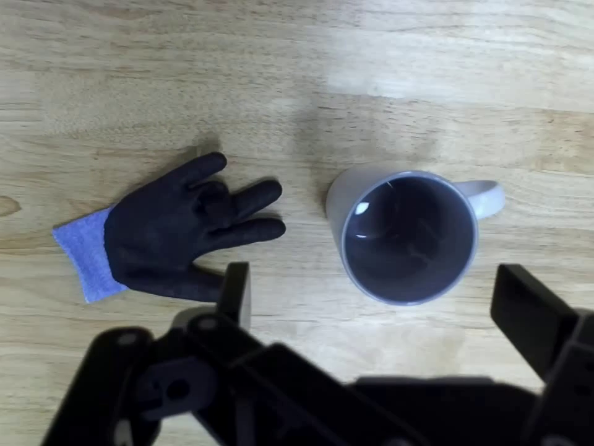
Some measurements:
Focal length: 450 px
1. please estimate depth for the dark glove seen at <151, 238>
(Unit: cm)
37.7 centimetres
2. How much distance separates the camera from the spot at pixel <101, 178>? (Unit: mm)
380 millimetres
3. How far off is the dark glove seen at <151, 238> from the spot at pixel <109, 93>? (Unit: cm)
12.2 centimetres
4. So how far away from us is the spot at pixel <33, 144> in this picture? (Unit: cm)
37.0 centimetres
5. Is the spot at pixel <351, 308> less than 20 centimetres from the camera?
nope
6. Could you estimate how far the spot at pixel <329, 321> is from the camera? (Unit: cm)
42.3 centimetres
